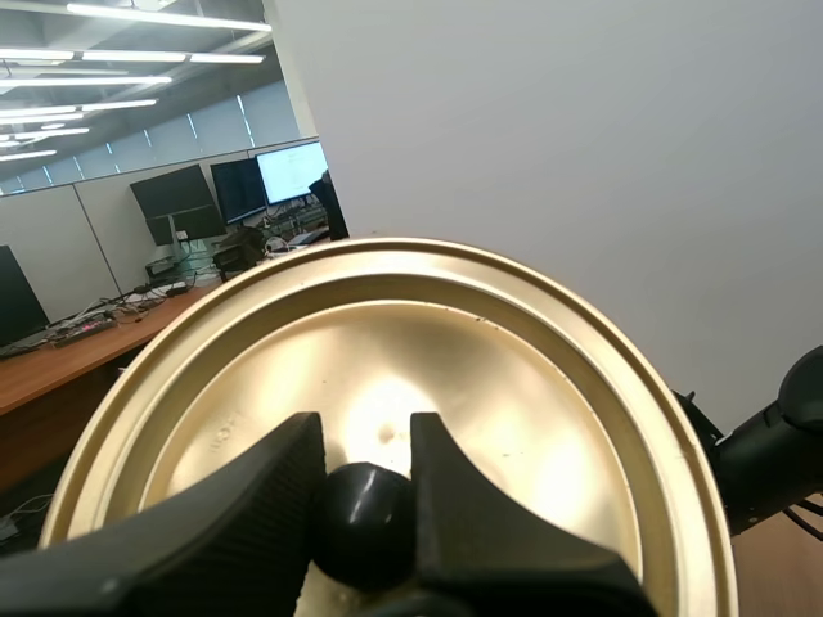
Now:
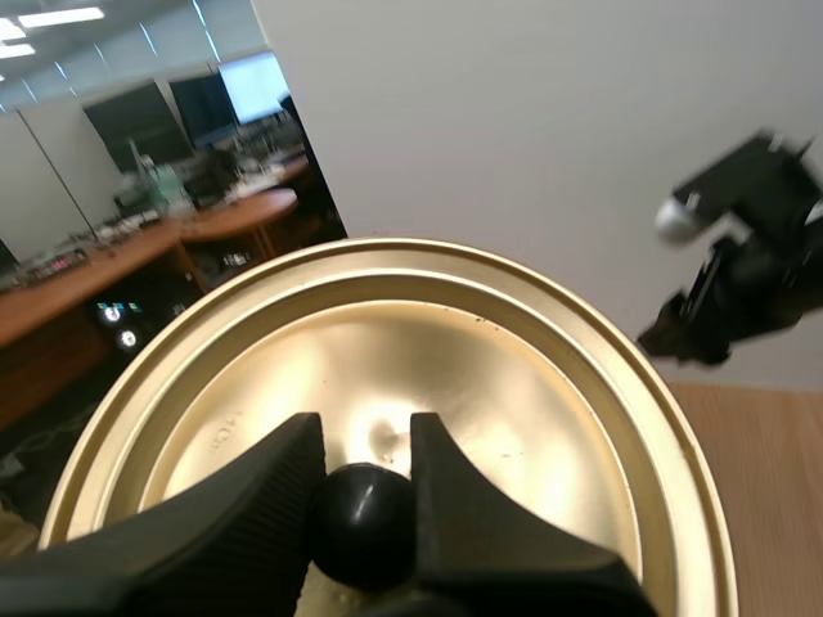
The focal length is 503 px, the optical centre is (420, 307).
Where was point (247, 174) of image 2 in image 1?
[273, 251]
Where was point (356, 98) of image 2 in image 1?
[393, 196]
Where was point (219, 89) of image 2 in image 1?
[254, 172]
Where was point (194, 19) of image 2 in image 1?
[236, 111]
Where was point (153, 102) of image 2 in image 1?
[194, 180]
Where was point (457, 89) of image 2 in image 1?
[482, 193]
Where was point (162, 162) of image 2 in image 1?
[196, 238]
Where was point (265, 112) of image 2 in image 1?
[294, 195]
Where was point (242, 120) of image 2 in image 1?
[272, 202]
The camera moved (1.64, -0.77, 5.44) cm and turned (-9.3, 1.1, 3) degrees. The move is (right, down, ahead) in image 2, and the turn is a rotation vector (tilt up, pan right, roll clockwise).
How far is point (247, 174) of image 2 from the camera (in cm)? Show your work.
In image 1: (273, 251)
Lens distortion: small
With the camera's turn undone = (273, 251) rotated by (9.3, -1.1, -3) degrees = (253, 174)
Parallax in x = 253 - 247 = 6 px, too small to triangulate
Estimated depth ≈ 288.6 cm
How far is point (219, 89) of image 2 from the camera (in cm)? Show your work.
In image 1: (254, 172)
Lens distortion: small
With the camera's turn undone = (254, 172) rotated by (9.3, -1.1, -3) degrees = (224, 88)
Parallax in x = 224 - 219 = 5 px, too small to triangulate
Estimated depth ≈ 311.0 cm
